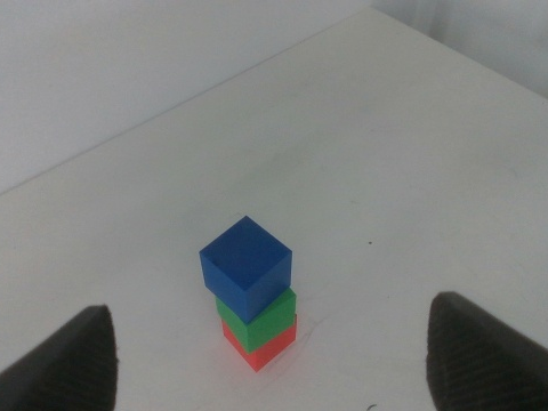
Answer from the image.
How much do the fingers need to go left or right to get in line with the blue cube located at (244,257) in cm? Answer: left: 1.5 centimetres
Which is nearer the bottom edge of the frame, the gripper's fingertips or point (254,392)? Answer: point (254,392)
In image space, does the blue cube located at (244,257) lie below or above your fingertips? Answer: above
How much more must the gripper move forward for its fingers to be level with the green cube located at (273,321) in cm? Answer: 26.0 centimetres
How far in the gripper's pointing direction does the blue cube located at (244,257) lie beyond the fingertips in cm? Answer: 24.0 centimetres
